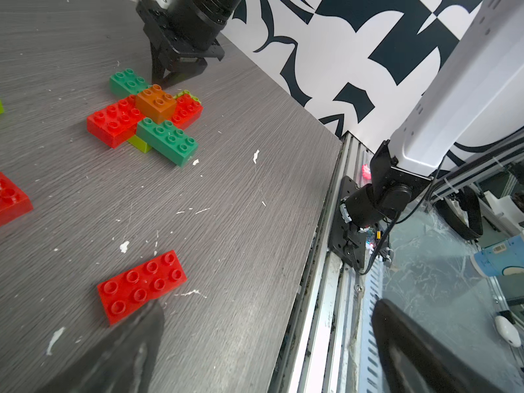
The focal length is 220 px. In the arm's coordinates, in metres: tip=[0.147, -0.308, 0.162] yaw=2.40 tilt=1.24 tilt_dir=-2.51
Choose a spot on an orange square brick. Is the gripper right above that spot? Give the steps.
Orange square brick: at (156, 102)
Going straight down, the gripper lands at: (178, 353)
Error right in the image ≈ -0.098 m
Error up in the image ≈ 0.225 m
Image right, in the arm's axes = (cos(yaw), sin(yaw)) = (cos(2.40), sin(2.40)) = (-0.737, 0.675)
Image up, in the arm's axes = (-sin(yaw), cos(yaw)) = (-0.675, -0.737)
Move = error right * image right + error up * image up = -0.098 * (-0.737, 0.675) + 0.225 * (-0.675, -0.737) = (-0.080, -0.232) m
Goal = tip + move = (0.147, -0.308) + (-0.080, -0.232) = (0.067, -0.540) m
Length of the move = sqrt((-0.080)^2 + (-0.232)^2) = 0.245 m
Lined up (within 0.02 m)? 0.245 >= 0.02, so no
